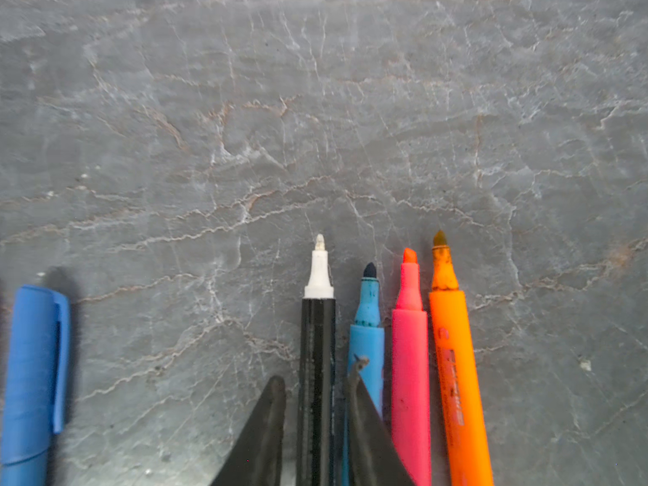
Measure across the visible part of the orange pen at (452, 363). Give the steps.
True size ≈ 1.4 cm
Edge pixels: (438, 365), (474, 360)
Apparent size = sqrt((474 - 438)^2 + (365 - 360)^2) = 36 px
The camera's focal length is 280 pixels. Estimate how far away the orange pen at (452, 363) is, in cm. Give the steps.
Distance from the camera = focal length * true size / apparent size = 280 * 1.4 / 36 = 10.9 cm
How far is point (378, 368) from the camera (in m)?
0.115
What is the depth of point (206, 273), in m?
0.131
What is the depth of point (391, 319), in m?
0.133
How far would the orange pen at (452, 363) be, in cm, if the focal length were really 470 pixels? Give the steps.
Distance from the camera = focal length * true size / apparent size = 470 * 1.4 / 36 = 18.3 cm
